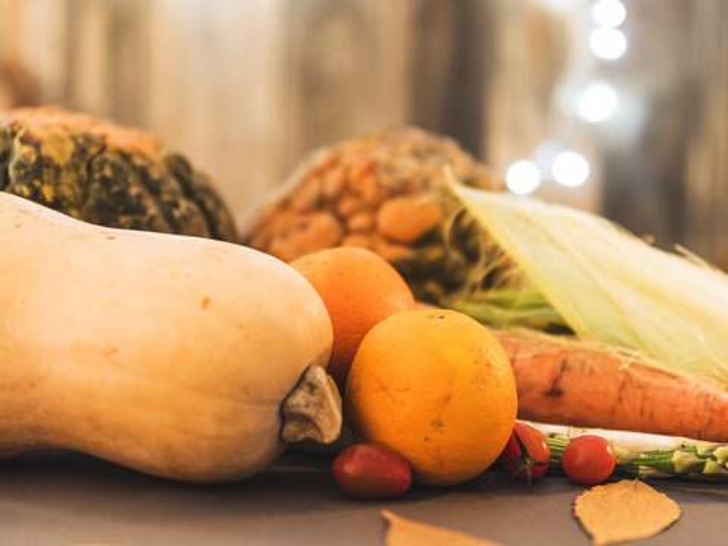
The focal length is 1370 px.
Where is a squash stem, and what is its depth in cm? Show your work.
Location: (311, 408)
Edges: (305, 439), (322, 367)
Apparent span = sqrt((322 - 305)^2 + (439 - 367)^2) = 74 px
Physical span: about 2.9 cm
Distance from the camera = focal length * physical span / apparent span = 1370 * 2.9 / 74 = 53.7 cm
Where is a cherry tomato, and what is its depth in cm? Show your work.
Location: (372, 472)
Edges: (332, 466), (411, 480)
Apparent span = sqrt((411 - 332)^2 + (480 - 466)^2) = 80 px
Physical span: about 3.2 cm
Distance from the camera = focal length * physical span / apparent span = 1370 * 3.2 / 80 = 54.8 cm
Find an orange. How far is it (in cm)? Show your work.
Location: (434, 393)
Edges: (375, 326), (492, 463)
Apparent span = sqrt((492 - 375)^2 + (463 - 326)^2) = 180 px
Physical span: about 7.3 cm
Distance from the camera = focal length * physical span / apparent span = 1370 * 7.3 / 180 = 55.6 cm
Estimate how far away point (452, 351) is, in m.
0.56
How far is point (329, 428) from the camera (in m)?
0.54
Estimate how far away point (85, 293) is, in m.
0.56
